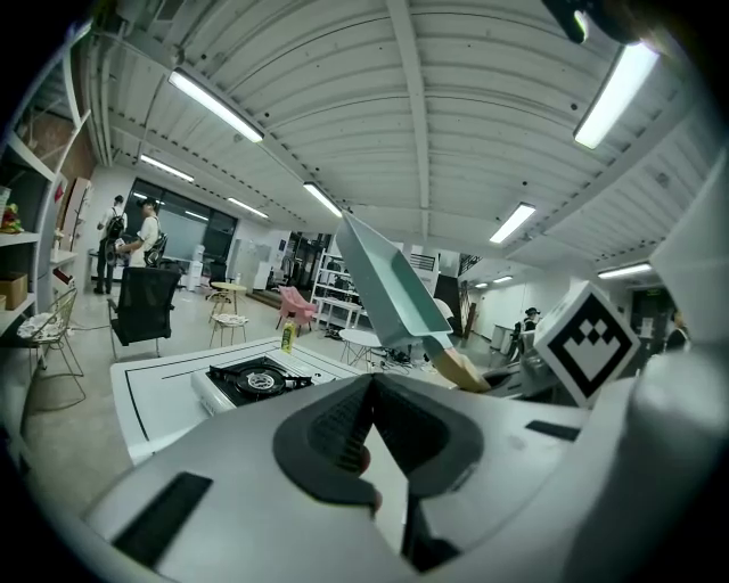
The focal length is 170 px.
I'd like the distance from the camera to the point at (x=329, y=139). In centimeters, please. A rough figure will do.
174 cm

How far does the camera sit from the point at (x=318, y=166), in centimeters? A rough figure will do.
236 cm

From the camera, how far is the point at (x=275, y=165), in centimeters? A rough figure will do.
238 cm

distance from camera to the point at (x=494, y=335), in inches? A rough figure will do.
176 in

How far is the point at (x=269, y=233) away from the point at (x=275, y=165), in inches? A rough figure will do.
107 in

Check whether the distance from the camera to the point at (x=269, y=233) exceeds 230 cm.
yes

